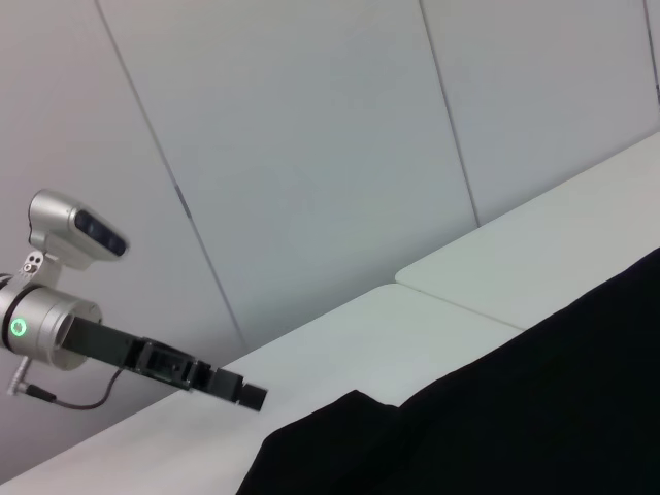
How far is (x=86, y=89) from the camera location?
28.27 inches

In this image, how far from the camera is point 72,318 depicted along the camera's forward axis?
0.512m

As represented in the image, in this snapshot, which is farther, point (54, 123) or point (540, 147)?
point (540, 147)

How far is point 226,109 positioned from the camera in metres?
0.782

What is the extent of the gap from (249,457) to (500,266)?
0.394 metres

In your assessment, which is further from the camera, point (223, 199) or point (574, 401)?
point (223, 199)

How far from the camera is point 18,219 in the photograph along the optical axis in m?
0.726

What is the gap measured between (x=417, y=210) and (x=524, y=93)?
244 millimetres

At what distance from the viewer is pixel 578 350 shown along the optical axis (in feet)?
1.861

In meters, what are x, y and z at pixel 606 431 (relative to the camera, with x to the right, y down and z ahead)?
(0.198, 0.133, 0.461)

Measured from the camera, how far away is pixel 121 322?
79.5cm

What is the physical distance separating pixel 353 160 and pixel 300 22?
0.621 ft

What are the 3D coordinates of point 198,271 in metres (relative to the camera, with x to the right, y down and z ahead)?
(-0.179, 0.028, 0.816)

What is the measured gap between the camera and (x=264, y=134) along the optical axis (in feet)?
2.645

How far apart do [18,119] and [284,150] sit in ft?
1.013

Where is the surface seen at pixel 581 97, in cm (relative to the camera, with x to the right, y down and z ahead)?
(38.5, -23.9, 98.9)

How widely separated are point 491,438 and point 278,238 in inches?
17.09

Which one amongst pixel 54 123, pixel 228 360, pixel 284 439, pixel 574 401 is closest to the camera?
pixel 574 401

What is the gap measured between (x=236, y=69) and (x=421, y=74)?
26.0cm

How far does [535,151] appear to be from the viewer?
97.5 centimetres

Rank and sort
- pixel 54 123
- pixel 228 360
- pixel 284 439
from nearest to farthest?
pixel 284 439 < pixel 54 123 < pixel 228 360

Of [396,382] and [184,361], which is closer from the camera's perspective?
[184,361]

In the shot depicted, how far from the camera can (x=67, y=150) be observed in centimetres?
72.6
